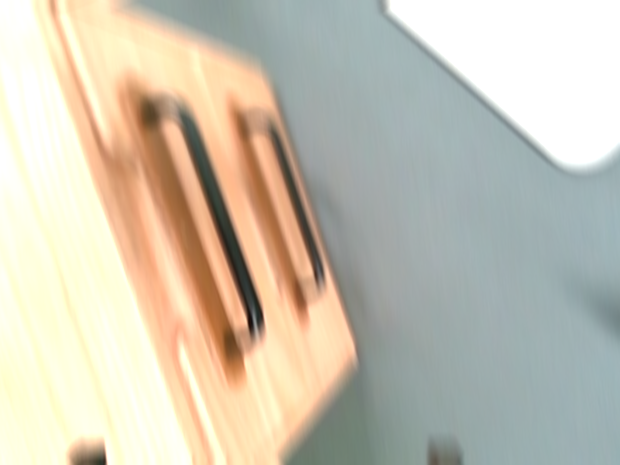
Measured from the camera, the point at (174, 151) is 367 mm away.
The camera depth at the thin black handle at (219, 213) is 346 mm.
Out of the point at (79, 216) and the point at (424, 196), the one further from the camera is the point at (424, 196).
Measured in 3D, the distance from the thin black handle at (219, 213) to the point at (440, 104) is 304 mm.
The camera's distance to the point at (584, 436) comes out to 543 mm.
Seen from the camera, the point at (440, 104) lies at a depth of 555 mm.
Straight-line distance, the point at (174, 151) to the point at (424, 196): 293 mm.
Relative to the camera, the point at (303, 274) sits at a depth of 516 mm.
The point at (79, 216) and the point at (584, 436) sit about 521 mm from each other.
